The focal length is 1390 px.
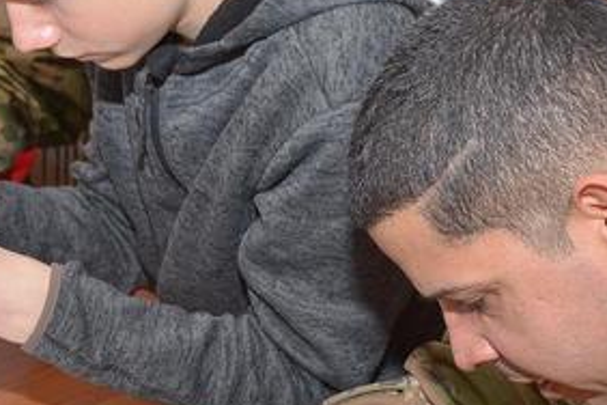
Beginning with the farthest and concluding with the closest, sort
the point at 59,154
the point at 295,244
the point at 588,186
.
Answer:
the point at 59,154
the point at 295,244
the point at 588,186

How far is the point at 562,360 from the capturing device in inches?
40.8

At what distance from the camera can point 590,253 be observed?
39.2 inches

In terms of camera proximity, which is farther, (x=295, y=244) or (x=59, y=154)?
(x=59, y=154)

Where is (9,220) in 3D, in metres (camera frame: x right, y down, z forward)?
(-0.35, 0.02, 1.68)

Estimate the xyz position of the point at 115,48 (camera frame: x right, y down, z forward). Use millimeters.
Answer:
(-194, -158, 1446)

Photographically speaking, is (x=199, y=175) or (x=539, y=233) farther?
(x=199, y=175)

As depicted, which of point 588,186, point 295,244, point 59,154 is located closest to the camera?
point 588,186

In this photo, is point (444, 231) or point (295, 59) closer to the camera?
point (444, 231)

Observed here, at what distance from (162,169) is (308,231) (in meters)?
0.30

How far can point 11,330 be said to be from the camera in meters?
1.33

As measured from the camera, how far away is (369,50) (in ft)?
4.56

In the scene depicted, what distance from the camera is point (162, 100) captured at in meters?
1.56

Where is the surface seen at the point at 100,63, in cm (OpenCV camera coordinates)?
(-22, -15, 149)

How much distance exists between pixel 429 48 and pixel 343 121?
1.07ft

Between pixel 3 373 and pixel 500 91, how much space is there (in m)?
0.71

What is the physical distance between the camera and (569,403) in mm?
1204

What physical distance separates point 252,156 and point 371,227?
399 mm

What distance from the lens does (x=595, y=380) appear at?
105 cm

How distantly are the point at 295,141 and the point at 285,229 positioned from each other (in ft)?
0.29

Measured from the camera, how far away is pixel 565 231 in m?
0.99

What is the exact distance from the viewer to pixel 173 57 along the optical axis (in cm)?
152

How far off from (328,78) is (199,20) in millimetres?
210
